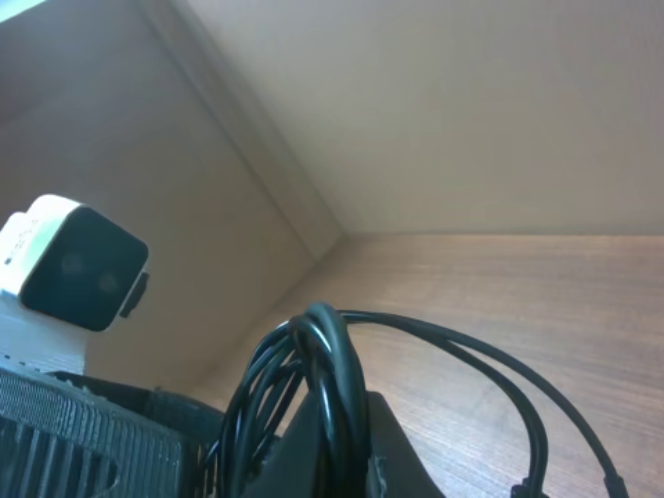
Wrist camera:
How far away from the viewer does the surface at x=172, y=280 sit (millimetres)? Digits only.
941

2000 millimeters: is the surface at x=238, y=284 farther than that from the camera?
no

Measure how far the surface at x=172, y=280 and the surface at x=155, y=26 are from each other. Give it in millimetres. Digits only.
523

What depth does the camera see the surface at x=284, y=246 at (millimetres)? Digits only.
1063

which one is more distant the surface at x=560, y=328 or the surface at x=155, y=26
surface at x=155, y=26

